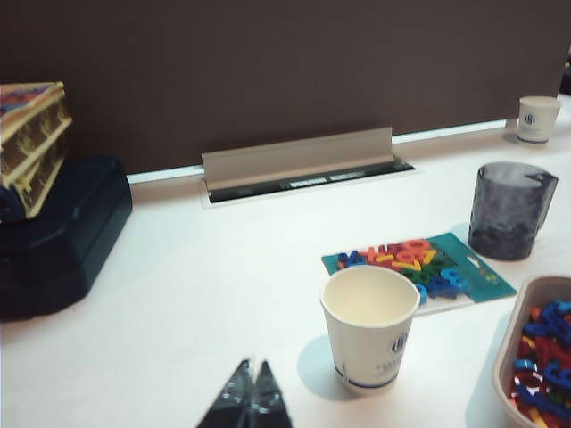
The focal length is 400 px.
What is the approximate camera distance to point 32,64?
0.613 metres

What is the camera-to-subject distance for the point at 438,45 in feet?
2.531

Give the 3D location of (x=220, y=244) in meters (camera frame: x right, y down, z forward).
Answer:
(-0.099, 0.040, 0.551)

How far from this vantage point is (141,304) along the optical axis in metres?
0.451

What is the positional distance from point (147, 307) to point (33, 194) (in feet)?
0.624

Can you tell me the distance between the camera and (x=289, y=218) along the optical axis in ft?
1.980

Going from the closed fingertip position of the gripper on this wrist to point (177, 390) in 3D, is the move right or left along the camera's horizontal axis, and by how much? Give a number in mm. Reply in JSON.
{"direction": "left", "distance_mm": 89}

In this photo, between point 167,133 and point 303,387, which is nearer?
point 303,387

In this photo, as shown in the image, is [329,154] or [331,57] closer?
[331,57]

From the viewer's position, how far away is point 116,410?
335 millimetres

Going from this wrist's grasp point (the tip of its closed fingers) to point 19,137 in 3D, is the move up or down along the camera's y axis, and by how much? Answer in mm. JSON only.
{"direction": "up", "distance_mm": 124}

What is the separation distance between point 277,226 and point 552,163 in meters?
0.514

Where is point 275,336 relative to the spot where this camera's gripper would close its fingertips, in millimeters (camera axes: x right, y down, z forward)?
(-8, 81, 301)

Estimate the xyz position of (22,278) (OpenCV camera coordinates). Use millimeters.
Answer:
(-276, 65, 415)

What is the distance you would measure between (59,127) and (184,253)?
0.261m

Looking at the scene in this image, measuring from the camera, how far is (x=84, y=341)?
40.5 centimetres

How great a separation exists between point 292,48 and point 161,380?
56.6cm

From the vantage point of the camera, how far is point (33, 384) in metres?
0.362

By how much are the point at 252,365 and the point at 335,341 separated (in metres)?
0.096

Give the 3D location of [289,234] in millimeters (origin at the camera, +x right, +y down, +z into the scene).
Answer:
(-5, 27, 564)

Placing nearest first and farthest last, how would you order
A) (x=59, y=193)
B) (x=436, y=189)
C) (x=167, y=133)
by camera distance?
(x=59, y=193), (x=436, y=189), (x=167, y=133)

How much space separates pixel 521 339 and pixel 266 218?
36.9 centimetres

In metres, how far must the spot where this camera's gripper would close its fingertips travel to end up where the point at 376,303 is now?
0.265

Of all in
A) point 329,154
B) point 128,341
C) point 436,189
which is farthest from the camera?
point 329,154

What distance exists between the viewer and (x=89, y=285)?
472 millimetres

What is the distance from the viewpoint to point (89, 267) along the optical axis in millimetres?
471
